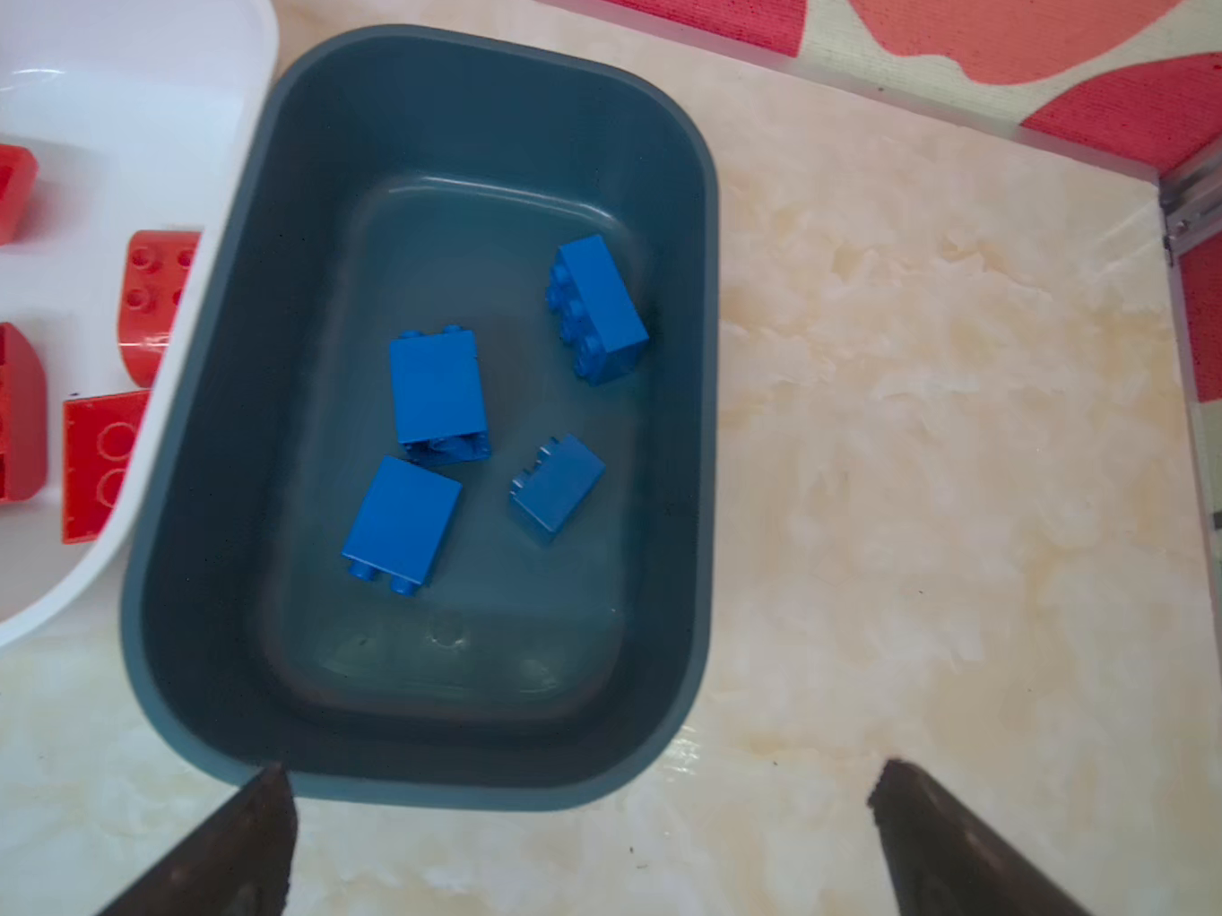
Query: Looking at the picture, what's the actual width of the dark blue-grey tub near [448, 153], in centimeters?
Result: The dark blue-grey tub near [448, 153]: about 16.1 cm.
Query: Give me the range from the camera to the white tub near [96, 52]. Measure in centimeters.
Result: Depth: 26.1 cm.
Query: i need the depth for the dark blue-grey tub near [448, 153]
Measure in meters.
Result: Roughly 0.268 m from the viewpoint.
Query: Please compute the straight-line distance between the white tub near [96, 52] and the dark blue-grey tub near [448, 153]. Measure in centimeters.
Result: roughly 15.7 cm
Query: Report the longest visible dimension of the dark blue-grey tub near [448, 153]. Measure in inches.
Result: Somewhere around 9.5 in.
